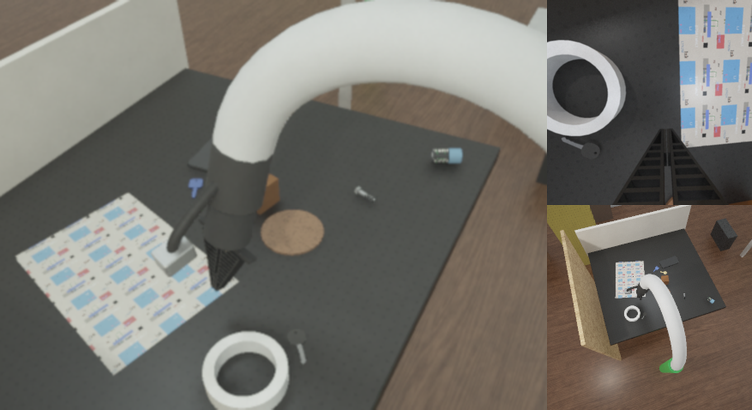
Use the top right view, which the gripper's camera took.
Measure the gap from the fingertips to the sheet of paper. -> 14.3 cm
